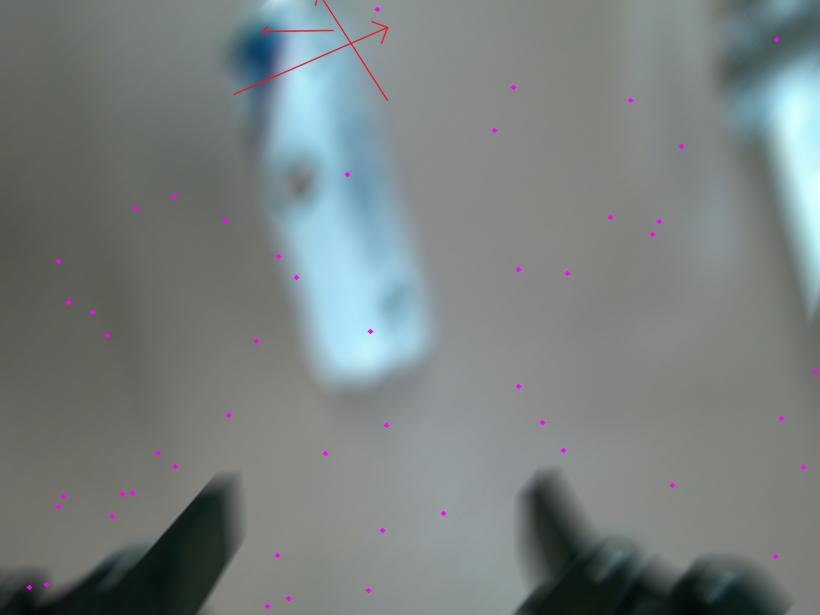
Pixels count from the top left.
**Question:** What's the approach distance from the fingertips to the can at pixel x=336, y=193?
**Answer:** 0.141 m

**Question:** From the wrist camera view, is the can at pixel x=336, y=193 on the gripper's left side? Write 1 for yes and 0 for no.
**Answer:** 1

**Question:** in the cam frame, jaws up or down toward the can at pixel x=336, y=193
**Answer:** up

